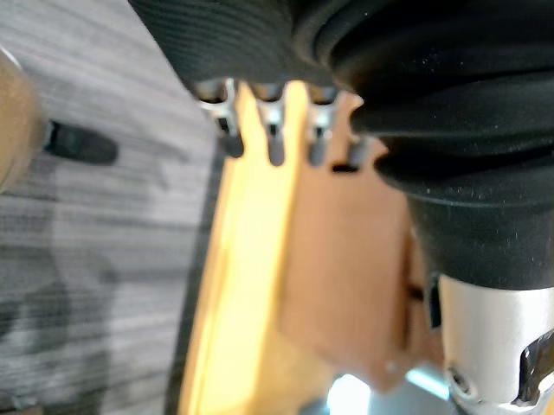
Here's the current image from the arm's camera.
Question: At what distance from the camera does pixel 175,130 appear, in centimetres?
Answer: 59.6 cm.

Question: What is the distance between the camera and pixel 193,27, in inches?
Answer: 3.0 in.

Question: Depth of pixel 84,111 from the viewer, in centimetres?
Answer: 48.5 cm.

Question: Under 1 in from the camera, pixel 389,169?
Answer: No.

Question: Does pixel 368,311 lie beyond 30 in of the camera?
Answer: No.

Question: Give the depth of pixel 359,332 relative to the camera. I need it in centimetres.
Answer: 45.2 cm.

